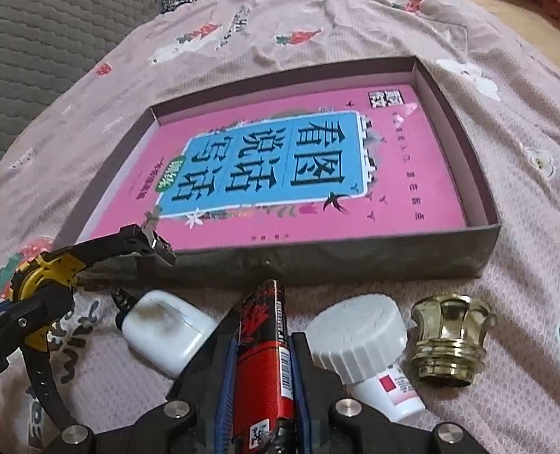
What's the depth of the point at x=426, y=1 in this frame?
441 mm
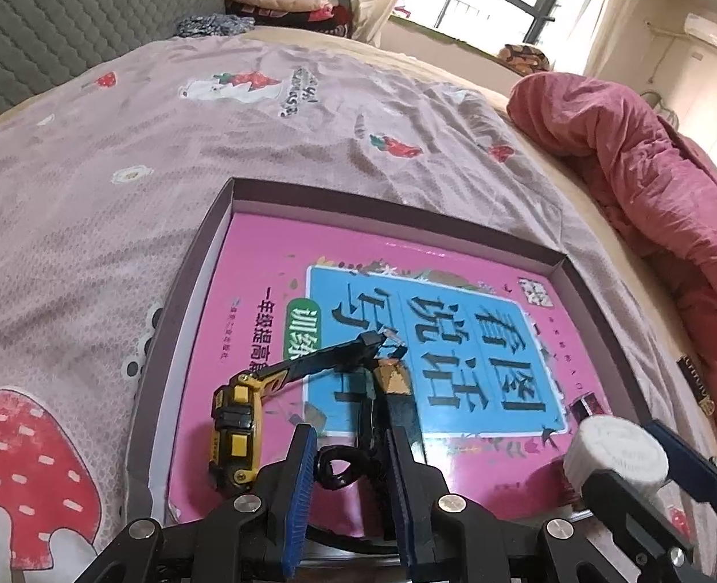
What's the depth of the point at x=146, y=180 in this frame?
247 mm
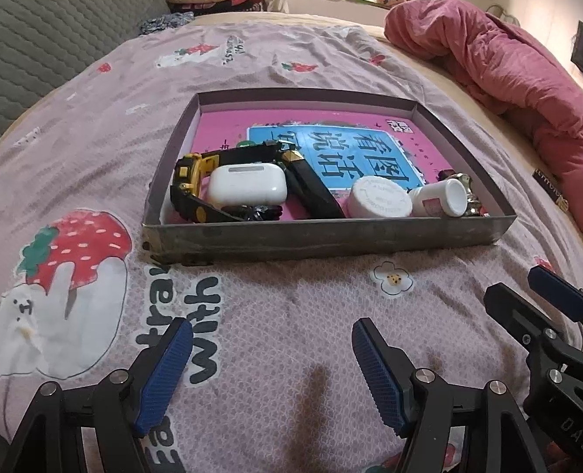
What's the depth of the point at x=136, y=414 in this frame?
55 mm
